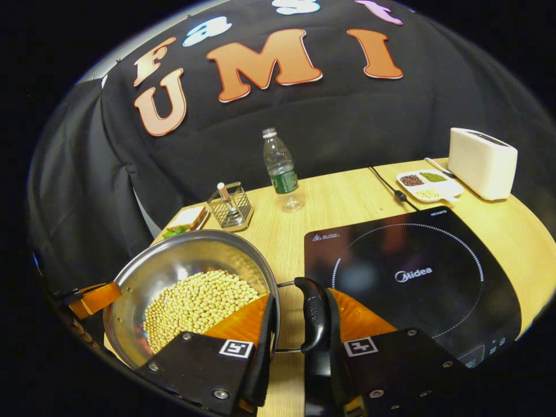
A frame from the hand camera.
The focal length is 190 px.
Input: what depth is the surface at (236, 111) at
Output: about 0.56 metres
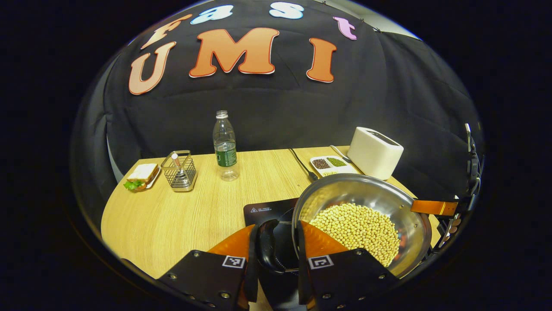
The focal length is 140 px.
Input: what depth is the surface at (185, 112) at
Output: about 0.50 metres
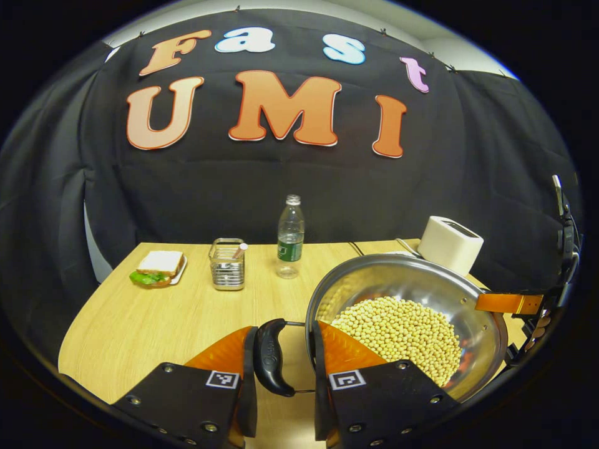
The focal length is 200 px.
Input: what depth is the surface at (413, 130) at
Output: about 0.63 metres
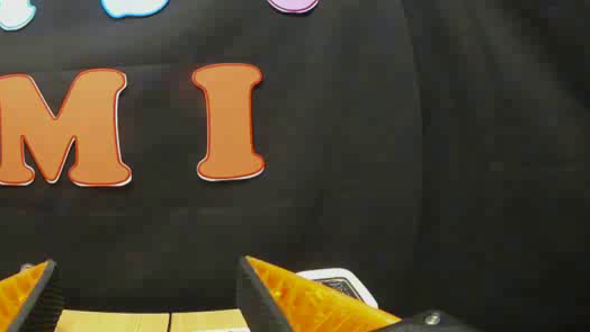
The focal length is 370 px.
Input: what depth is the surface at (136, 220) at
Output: about 0.81 metres
